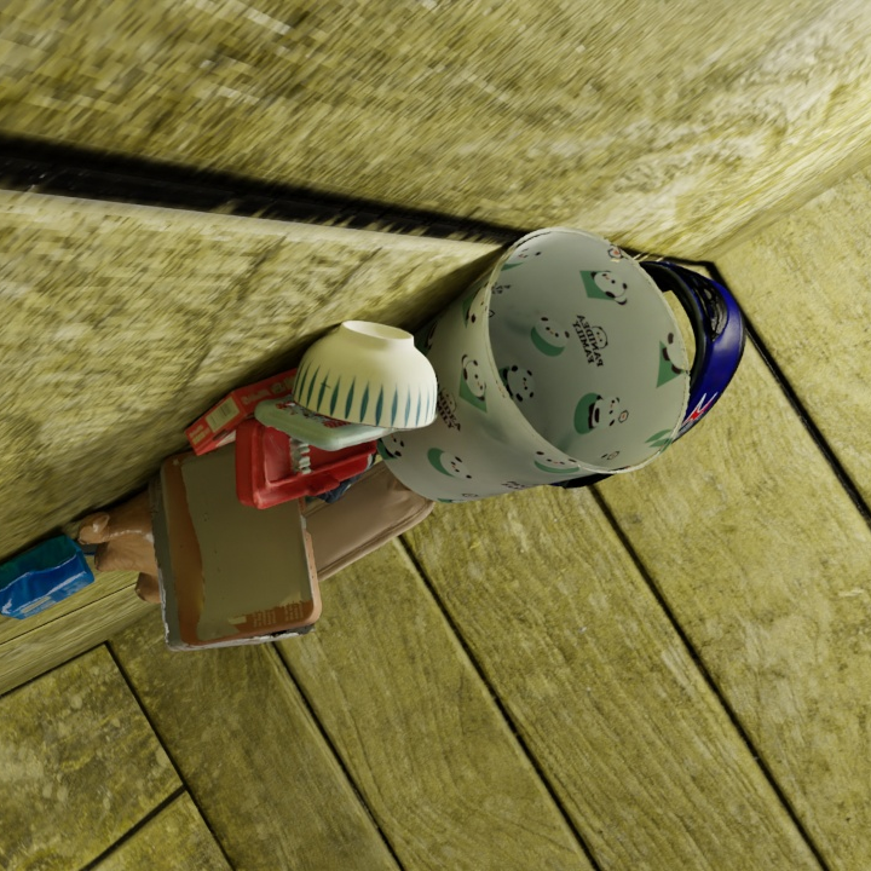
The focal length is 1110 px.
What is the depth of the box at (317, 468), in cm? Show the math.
Opposite edges: (238, 431), (390, 431)
True span ≈ 13.0 cm
Span in pixels = 390 - 238 = 152 px
Depth = focal length * true span / span in pixels = 1110 * 13.0 / 152 = 94.9 cm
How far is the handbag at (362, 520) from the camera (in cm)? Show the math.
Opposite edges: (317, 574), (434, 502)
True span ≈ 18.0 cm
Span in pixels = sqrt((434 - 317)^2 + (574 - 502)^2) = 137 px
Depth = focal length * true span / span in pixels = 1110 * 18.0 / 137 = 145.8 cm
